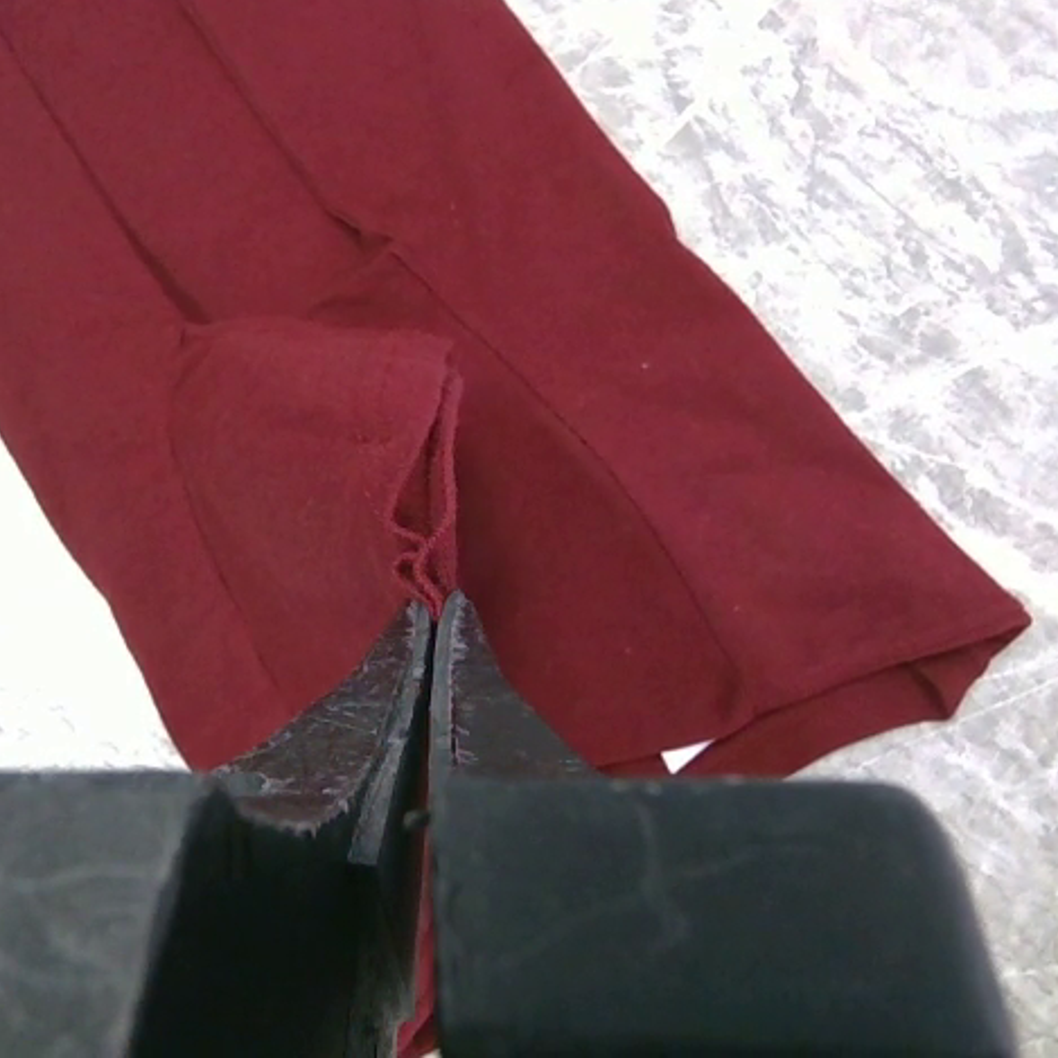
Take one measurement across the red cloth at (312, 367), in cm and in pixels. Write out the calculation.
Real size ≈ 26.4 cm
Edges: (81, 564), (596, 128)
Apparent size = √((596 - 81)² + (564 - 128)²) = 675 px
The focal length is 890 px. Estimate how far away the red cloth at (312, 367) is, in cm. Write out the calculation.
Depth = focal length · real size / apparent size = 890 · 26.4 / 675 = 34.8 cm
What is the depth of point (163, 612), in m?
0.328
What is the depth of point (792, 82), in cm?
37.0
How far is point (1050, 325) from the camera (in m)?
0.357
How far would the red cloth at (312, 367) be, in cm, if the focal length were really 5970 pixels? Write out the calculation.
Depth = focal length · real size / apparent size = 5970 · 26.4 / 675 = 233.5 cm
